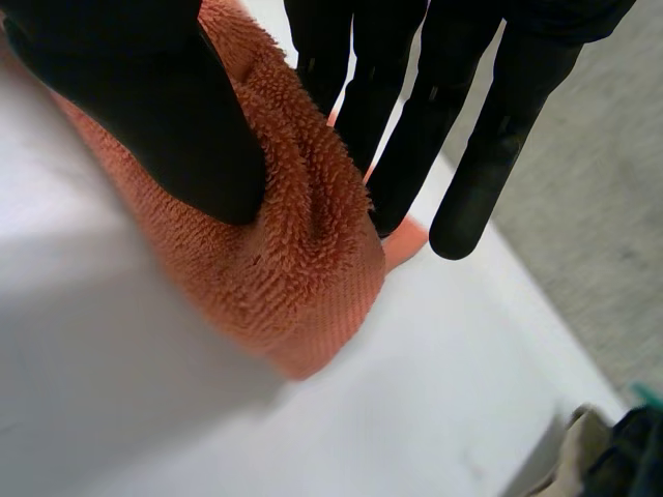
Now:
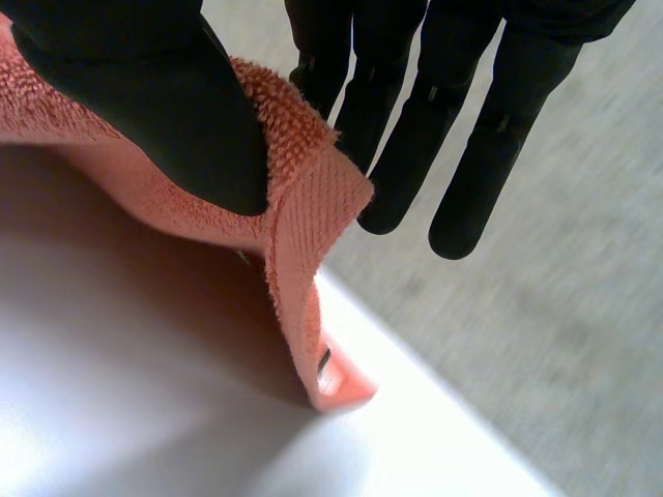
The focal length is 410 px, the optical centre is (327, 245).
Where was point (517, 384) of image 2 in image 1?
[582, 257]
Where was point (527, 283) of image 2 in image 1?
[633, 156]
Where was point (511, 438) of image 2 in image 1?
[558, 304]
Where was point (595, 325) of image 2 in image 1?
out of view
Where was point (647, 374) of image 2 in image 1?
out of view
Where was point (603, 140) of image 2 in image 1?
out of view
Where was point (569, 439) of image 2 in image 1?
[617, 315]
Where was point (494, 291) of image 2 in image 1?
[591, 160]
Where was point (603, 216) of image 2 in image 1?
out of view
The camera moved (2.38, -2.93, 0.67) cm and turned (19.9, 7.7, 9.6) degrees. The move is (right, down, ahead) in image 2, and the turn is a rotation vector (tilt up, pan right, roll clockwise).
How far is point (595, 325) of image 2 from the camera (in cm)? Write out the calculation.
In image 1: out of view, so can't triangulate
Depth by eye ≈ 48.0 cm
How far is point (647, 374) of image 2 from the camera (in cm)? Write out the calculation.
In image 1: out of view, so can't triangulate
Depth by eye ≈ 45.5 cm
